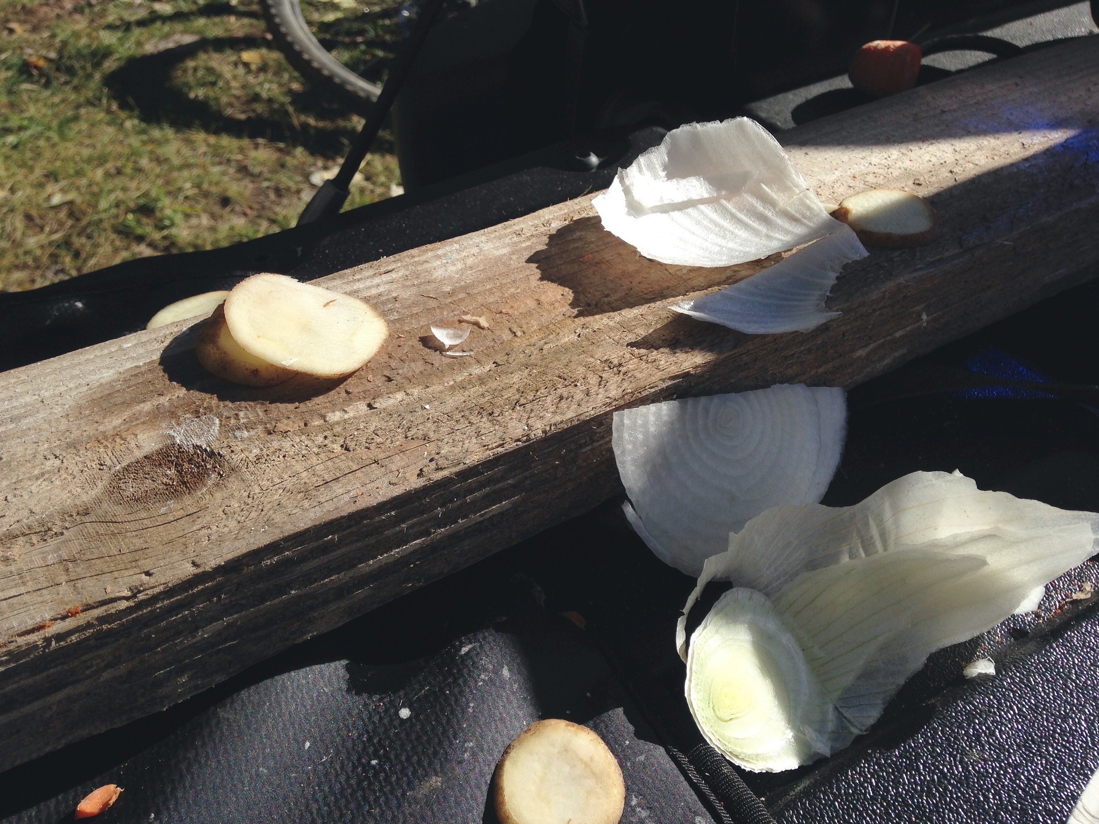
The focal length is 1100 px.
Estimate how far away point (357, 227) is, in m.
0.486
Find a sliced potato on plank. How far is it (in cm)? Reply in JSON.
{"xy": [303, 326], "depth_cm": 33.7}
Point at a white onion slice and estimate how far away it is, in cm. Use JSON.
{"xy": [713, 197], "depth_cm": 38.8}
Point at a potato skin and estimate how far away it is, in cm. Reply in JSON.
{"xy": [891, 235], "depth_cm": 37.8}
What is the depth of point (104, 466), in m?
0.308
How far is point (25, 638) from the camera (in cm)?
28.1
